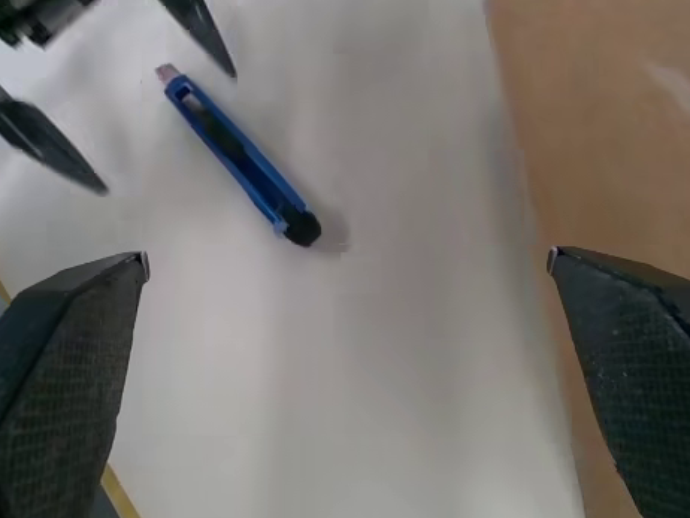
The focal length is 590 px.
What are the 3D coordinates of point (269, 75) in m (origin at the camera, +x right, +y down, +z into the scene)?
(-0.034, -0.082, 0.256)

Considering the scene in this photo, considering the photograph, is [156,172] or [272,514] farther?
[156,172]

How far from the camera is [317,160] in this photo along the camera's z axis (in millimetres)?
233

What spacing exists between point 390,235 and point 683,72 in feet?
0.34

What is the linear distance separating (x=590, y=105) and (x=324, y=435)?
128 millimetres

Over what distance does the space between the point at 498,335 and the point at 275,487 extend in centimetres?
8.8

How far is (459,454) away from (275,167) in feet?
0.41

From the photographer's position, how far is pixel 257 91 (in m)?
0.26

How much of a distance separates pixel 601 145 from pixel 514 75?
0.099ft

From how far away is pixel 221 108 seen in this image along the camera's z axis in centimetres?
26.0

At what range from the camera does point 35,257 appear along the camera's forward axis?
27.0 cm

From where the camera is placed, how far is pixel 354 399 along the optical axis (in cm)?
19.7

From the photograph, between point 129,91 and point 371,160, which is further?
point 129,91

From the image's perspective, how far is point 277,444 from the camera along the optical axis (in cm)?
20.2

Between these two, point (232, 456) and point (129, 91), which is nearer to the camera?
point (232, 456)

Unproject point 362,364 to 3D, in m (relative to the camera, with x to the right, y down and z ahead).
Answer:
(0.005, 0.035, 0.200)

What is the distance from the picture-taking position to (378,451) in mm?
189

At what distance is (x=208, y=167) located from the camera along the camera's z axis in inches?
9.90

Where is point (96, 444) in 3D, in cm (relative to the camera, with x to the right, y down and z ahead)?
(-3.2, 2.4, 7.7)

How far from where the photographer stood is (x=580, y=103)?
14.2 centimetres

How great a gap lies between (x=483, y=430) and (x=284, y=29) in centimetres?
18.9
